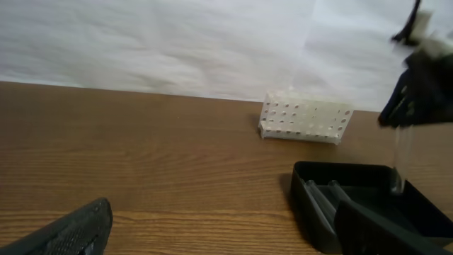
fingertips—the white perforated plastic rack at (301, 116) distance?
422 mm
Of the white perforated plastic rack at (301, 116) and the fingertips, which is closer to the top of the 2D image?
the white perforated plastic rack at (301, 116)
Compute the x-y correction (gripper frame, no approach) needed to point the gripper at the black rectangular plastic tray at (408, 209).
right: 275 mm; down: 186 mm
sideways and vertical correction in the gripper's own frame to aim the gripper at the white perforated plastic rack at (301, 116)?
right: 155 mm; down: 116 mm
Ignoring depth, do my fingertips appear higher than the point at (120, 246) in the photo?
yes
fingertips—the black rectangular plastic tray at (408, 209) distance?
382 mm
